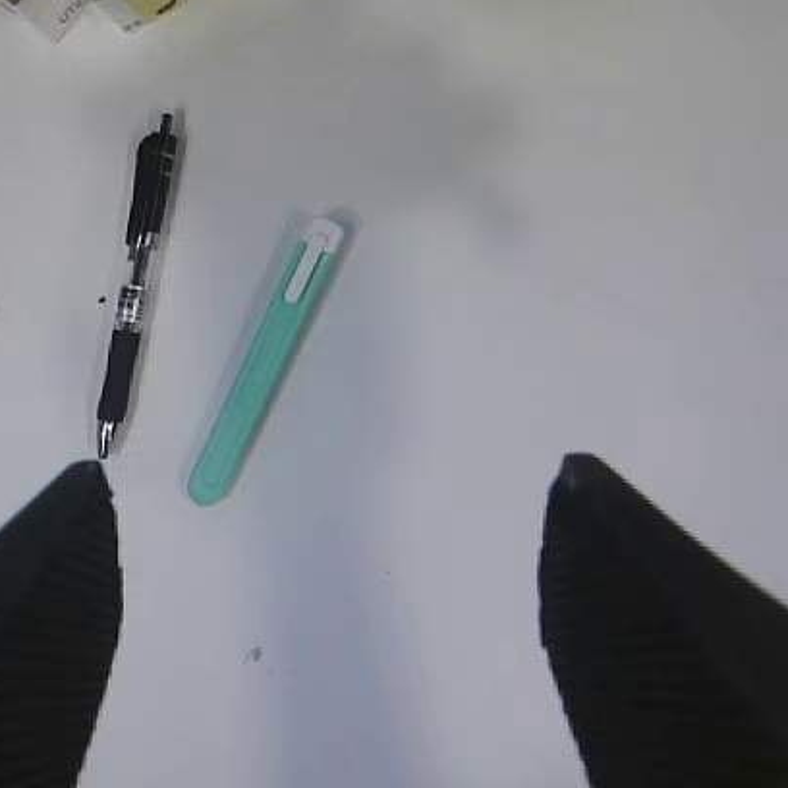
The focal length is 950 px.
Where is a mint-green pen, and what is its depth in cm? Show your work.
Pixel: (309, 271)
Edge pixels: (201, 502), (331, 220)
Apparent span = √((331 − 201)² + (502 − 220)²) = 311 px
Actual span ≈ 12.7 cm
Distance = focal length × actual span ÷ apparent span = 950 × 12.7 ÷ 311 = 38.8 cm
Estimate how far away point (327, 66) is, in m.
0.40
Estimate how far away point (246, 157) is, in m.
0.40
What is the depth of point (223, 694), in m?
0.39
